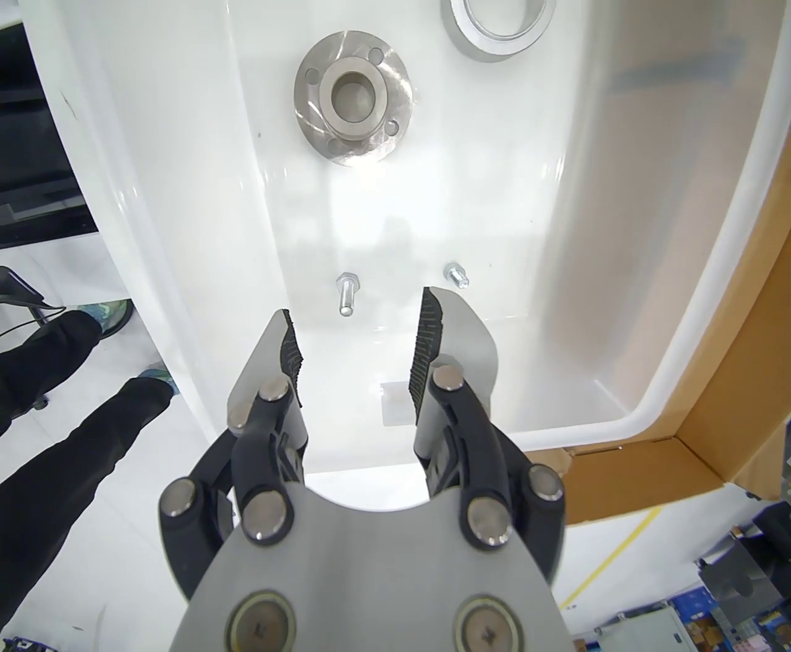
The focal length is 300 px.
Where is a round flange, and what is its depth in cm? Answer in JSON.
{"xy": [353, 89], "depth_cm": 12.7}
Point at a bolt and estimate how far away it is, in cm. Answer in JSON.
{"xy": [347, 284], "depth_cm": 18.7}
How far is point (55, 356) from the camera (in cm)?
67.1
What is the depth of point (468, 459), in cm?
6.8
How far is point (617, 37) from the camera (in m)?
0.124
